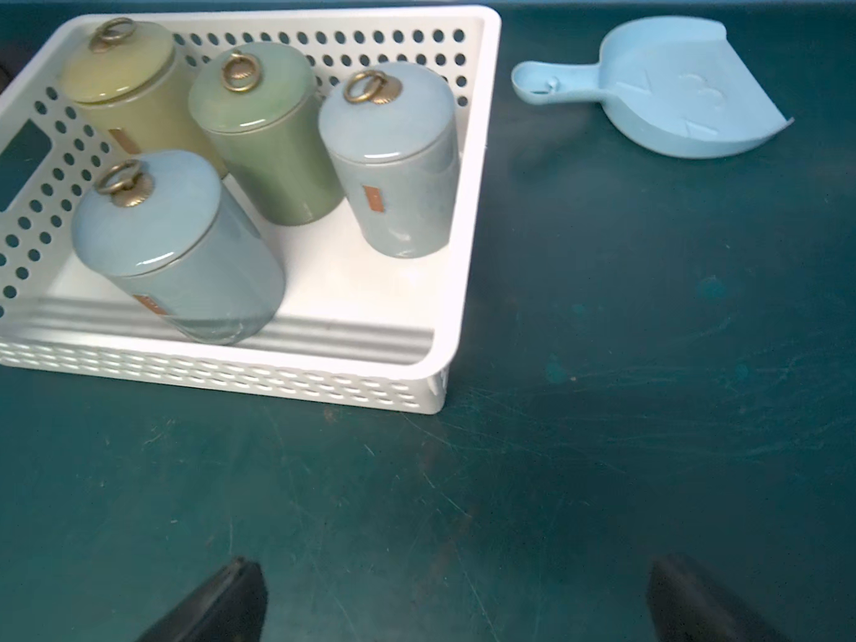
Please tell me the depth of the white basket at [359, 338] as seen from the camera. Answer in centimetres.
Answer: The depth is 28.3 cm.
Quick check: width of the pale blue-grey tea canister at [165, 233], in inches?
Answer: roughly 3.0 in
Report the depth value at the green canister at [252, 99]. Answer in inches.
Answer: The green canister at [252, 99] sits about 10.0 in away.
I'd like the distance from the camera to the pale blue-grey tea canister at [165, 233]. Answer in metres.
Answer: I'd estimate 0.216 m.
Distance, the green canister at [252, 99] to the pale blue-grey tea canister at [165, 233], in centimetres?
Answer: Looks like 9.9 cm.
